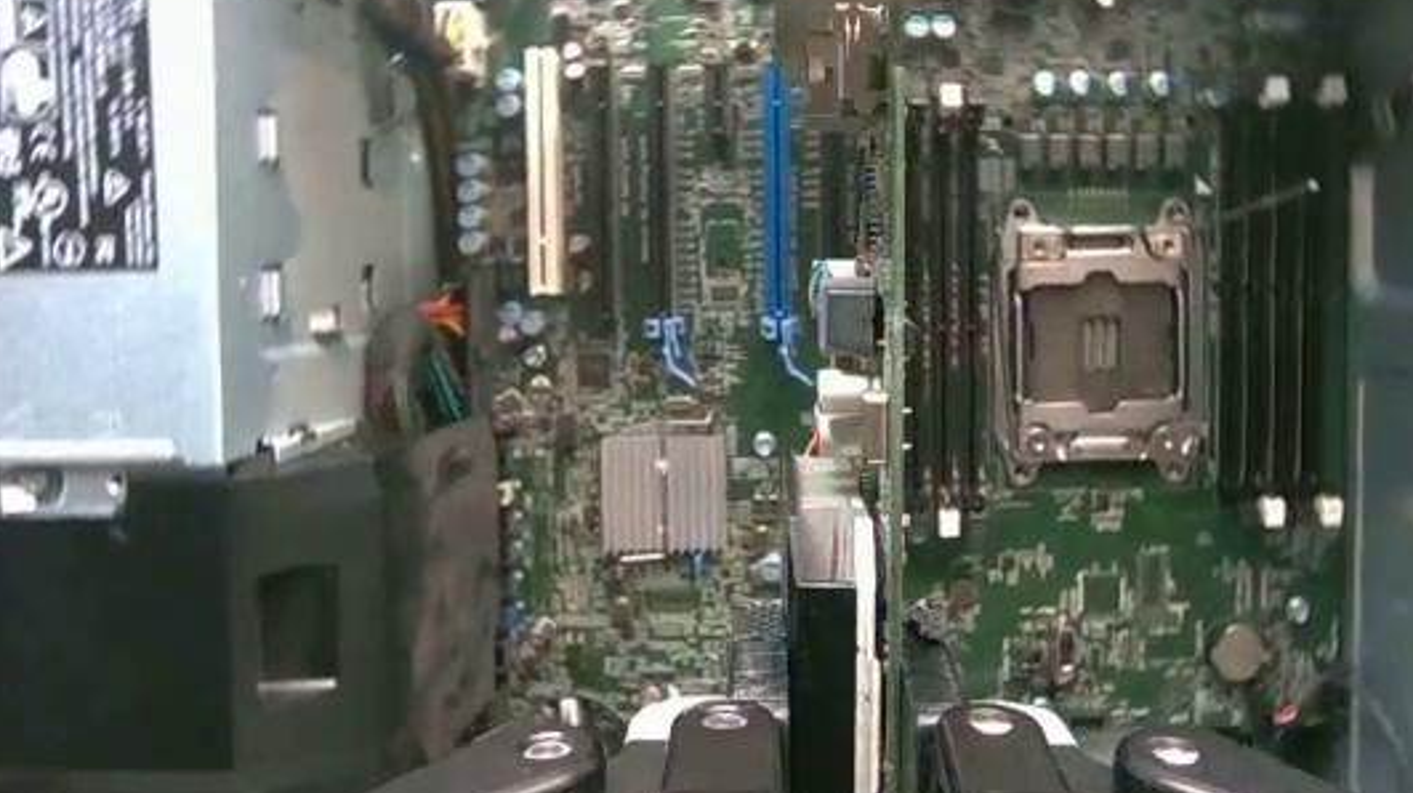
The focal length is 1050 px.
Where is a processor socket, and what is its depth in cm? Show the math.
Location: (1100, 302)
Edges: (1097, 228), (1101, 462)
Apparent size = √((1101 - 1097)² + (462 - 228)²) = 234 px
True size ≈ 8.4 cm
Depth = focal length × true size / apparent size = 1050 × 8.4 / 234 = 37.7 cm
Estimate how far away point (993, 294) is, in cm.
37.6
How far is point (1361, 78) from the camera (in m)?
0.365
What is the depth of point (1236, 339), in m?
0.378
